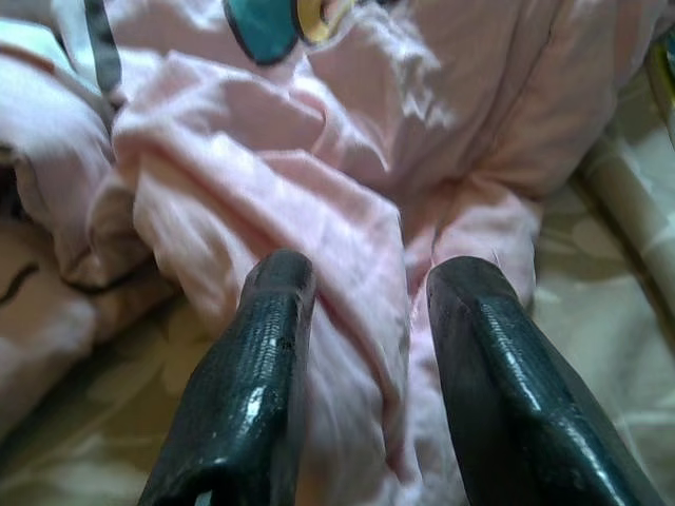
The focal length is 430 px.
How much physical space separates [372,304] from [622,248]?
0.131 meters

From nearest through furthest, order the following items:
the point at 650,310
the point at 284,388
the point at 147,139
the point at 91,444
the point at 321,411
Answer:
the point at 284,388 → the point at 321,411 → the point at 147,139 → the point at 91,444 → the point at 650,310

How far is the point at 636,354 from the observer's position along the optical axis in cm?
15.6

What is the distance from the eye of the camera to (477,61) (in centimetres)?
16.7

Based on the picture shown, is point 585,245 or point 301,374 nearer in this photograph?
point 301,374

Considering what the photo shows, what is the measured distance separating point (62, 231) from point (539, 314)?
0.557 ft

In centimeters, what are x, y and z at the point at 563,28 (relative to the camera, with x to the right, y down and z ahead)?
(8.9, -8.8, 16.3)

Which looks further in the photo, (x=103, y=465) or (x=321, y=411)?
(x=103, y=465)

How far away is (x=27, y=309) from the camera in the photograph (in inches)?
5.03

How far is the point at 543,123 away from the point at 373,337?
0.415ft

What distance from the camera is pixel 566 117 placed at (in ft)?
0.571

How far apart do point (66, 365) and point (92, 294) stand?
0.024 m

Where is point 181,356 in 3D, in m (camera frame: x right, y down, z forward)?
(-0.058, 0.039, 0.155)

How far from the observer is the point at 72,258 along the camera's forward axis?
129mm

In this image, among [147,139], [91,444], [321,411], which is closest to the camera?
[321,411]

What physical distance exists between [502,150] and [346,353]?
0.405 ft

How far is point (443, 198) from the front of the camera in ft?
0.564

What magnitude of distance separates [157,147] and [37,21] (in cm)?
9.6

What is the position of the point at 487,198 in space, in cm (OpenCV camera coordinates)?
(6.2, -2.2, 17.5)

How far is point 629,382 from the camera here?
0.497 ft

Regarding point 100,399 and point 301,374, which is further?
point 100,399

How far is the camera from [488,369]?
0.062 m

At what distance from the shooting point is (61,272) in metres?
0.131
